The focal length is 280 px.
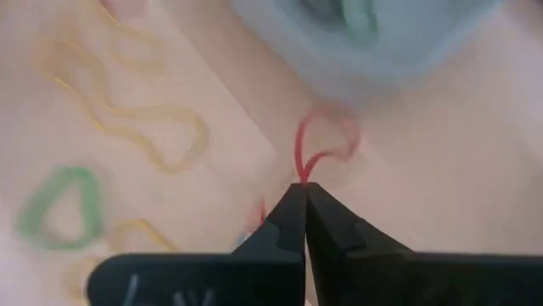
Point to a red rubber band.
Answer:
(327,139)

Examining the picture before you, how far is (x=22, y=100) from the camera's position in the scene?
21.6cm

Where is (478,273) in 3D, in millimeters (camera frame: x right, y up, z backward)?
(26, -15, -34)

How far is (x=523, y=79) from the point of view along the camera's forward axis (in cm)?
21.0

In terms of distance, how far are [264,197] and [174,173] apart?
0.226 feet

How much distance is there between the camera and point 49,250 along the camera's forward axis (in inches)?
7.71

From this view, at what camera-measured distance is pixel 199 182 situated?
0.202 meters

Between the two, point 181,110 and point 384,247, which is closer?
point 384,247

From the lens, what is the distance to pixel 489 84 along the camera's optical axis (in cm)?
21.0

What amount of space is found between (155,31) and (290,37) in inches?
4.35

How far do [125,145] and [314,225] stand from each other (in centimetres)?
17.7

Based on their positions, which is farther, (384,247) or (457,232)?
(457,232)

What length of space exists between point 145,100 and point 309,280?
7.09 inches

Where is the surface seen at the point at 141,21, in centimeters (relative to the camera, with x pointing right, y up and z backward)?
(-10.7, 10.9, -22.6)

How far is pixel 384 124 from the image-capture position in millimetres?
206

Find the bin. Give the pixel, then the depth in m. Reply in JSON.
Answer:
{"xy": [399, 42], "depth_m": 0.214}

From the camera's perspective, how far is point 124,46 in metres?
0.222

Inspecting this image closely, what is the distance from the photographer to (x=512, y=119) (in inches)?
8.05

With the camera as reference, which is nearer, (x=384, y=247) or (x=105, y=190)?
(x=384, y=247)
